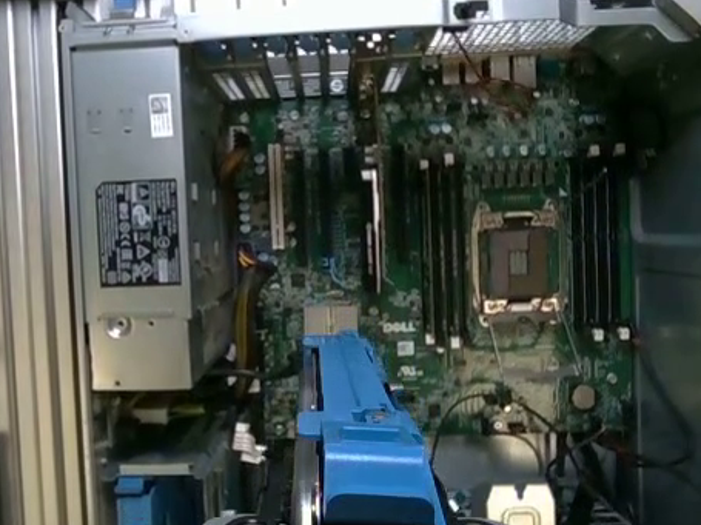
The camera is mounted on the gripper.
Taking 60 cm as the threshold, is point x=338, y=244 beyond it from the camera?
No
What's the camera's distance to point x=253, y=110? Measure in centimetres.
Looks like 50 cm.
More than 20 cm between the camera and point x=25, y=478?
Yes
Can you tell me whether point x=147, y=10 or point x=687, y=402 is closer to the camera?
Should be point x=147, y=10.
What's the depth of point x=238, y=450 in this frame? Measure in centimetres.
Somewhere near 45 cm.
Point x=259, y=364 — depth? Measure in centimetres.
51 cm from the camera.
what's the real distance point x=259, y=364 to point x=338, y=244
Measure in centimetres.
That's roughly 12 cm.
